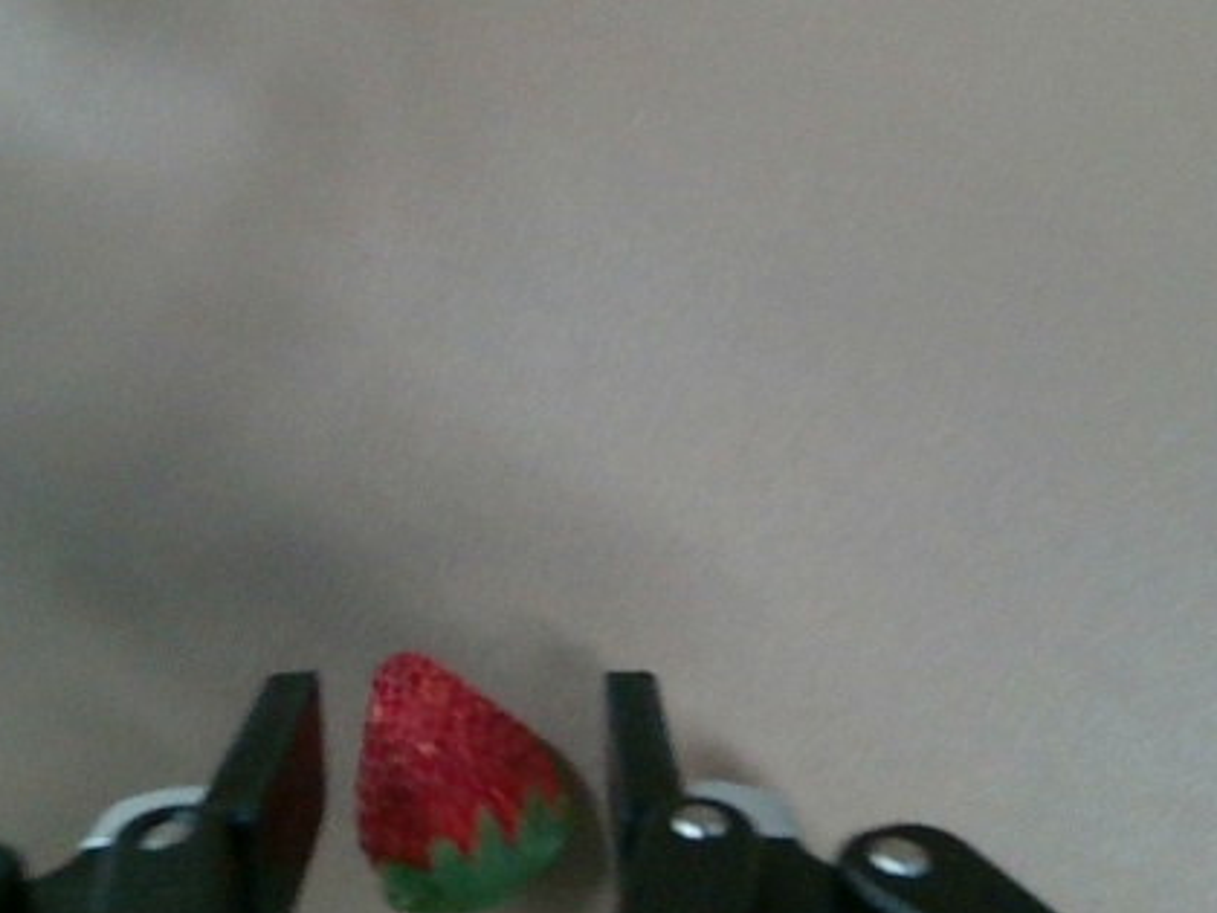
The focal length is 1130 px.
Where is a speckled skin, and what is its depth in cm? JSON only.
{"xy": [453, 784], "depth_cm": 15.4}
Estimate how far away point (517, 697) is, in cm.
18.5
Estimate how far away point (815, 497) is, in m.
0.19
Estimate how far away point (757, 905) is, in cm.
10.6
